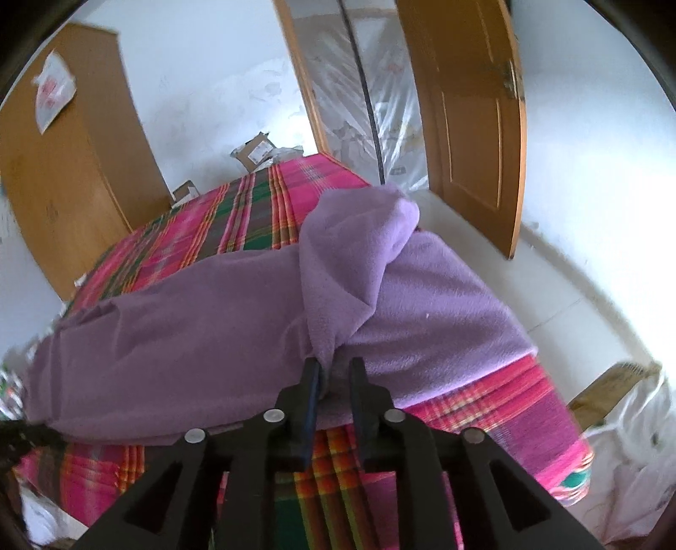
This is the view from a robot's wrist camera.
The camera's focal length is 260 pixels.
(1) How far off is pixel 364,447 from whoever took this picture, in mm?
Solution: 65 mm
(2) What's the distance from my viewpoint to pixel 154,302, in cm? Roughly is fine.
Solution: 20 cm
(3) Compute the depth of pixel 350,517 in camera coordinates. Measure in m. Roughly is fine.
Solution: 0.08 m
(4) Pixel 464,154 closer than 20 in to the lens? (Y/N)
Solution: N
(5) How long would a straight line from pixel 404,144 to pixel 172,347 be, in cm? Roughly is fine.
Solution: 202 cm
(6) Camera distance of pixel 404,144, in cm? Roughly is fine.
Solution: 167 cm
